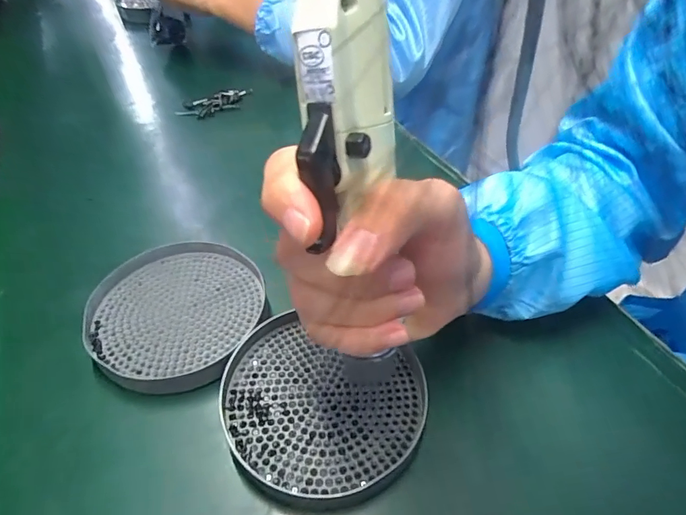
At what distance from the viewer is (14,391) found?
0.27 metres

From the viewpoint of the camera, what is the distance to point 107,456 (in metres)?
0.24

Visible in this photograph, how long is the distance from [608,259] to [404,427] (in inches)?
6.49

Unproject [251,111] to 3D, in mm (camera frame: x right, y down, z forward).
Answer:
(-110, -175, 524)

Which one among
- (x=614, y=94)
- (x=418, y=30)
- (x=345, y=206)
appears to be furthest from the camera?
(x=418, y=30)

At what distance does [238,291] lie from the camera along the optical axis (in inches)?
12.35

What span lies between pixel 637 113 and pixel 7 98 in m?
0.97

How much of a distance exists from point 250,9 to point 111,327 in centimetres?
43.8

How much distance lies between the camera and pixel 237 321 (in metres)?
0.29

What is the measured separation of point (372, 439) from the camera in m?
0.24

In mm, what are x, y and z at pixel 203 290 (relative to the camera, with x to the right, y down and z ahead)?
(-100, 24, 314)

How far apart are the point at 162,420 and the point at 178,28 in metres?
0.62

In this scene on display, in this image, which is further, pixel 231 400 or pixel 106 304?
pixel 106 304

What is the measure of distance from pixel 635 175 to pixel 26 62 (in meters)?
0.96

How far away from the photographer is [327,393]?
0.26 metres

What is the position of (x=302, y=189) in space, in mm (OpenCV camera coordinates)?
(-14, -23, 151)

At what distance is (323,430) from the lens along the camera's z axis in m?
0.24

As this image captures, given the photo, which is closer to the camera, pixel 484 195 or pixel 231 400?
pixel 231 400

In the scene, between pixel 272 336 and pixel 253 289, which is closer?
pixel 272 336

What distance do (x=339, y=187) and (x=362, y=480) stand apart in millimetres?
155

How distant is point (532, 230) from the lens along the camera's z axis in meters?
0.27

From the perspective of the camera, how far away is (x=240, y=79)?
558mm

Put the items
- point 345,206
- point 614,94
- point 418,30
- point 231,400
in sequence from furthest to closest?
point 418,30 > point 614,94 > point 231,400 > point 345,206
